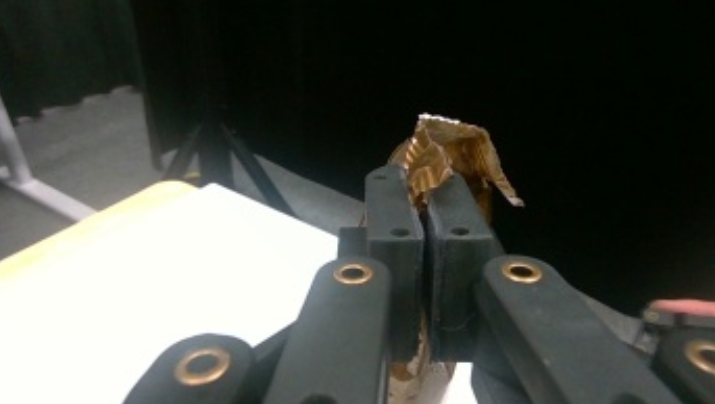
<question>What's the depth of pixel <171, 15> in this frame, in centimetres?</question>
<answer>The depth is 128.6 cm.</answer>
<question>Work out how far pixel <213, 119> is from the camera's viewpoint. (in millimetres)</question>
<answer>1365 mm from the camera.</answer>
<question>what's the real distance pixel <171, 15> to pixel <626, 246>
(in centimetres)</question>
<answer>They're about 130.7 cm apart.</answer>
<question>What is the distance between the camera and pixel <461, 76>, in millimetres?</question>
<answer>I'd say 1028 mm.</answer>
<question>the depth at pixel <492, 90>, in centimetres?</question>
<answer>It's 100.0 cm away.</answer>
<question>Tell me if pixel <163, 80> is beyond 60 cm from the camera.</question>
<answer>yes</answer>
